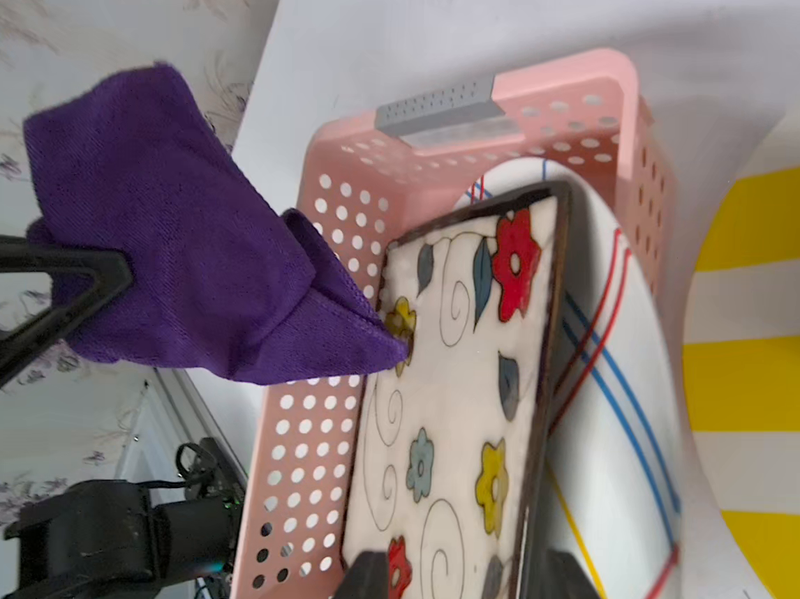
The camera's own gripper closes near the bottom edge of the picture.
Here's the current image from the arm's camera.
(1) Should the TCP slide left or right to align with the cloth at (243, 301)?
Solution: left
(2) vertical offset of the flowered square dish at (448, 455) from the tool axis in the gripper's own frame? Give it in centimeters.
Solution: down by 6.7
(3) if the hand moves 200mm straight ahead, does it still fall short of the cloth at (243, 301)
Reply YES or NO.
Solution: NO.
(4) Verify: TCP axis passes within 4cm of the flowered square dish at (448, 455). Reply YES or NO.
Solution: NO.
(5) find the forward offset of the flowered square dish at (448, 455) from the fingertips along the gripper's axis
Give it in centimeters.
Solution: 10.5
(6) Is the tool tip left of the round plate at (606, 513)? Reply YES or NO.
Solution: YES.
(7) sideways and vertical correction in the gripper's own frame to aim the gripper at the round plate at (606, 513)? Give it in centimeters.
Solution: right by 4.6, then down by 3.1
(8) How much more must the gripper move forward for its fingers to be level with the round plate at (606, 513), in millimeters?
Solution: 42
